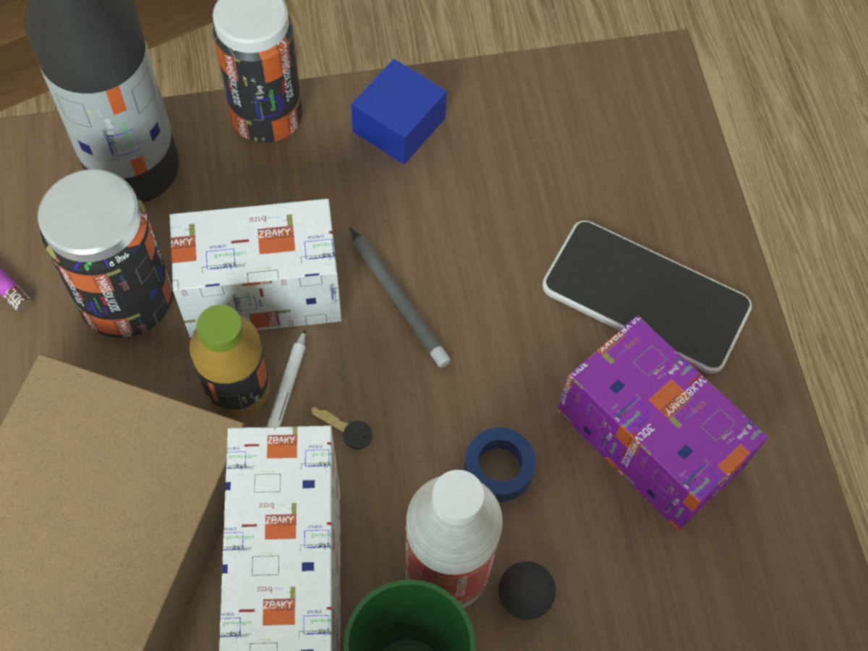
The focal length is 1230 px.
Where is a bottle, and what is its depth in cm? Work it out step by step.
Position in the image: (453, 534)
Endpoints: (407, 523), (496, 548)
Apparent size = √((496 - 407)² + (548 - 523)²) = 92 px
True size ≈ 5.7 cm
Depth = focal length × true size / apparent size = 1230 × 5.7 / 92 = 76.2 cm
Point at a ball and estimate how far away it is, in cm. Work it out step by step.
Position in the image: (526, 590)
Endpoints: (527, 561), (527, 619)
Apparent size = 619 - 561 = 58 px
True size ≈ 3.9 cm
Depth = focal length × true size / apparent size = 1230 × 3.9 / 58 = 82.7 cm
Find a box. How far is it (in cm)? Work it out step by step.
Position in the image: (659, 422)
Endpoints: (592, 354), (725, 486)
Apparent size = √((725 - 592)² + (486 - 354)²) = 187 px
True size ≈ 12.9 cm
Depth = focal length × true size / apparent size = 1230 × 12.9 / 187 = 84.9 cm
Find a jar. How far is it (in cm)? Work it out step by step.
Position in the image: (258, 67)
Endpoints: (221, 73), (297, 65)
Apparent size = √((297 - 221)² + (73 - 65)²) = 76 px
True size ≈ 5.8 cm
Depth = focal length × true size / apparent size = 1230 × 5.8 / 76 = 93.9 cm
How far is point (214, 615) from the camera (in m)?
0.857
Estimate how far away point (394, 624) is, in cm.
81.7
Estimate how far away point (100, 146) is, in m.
0.921
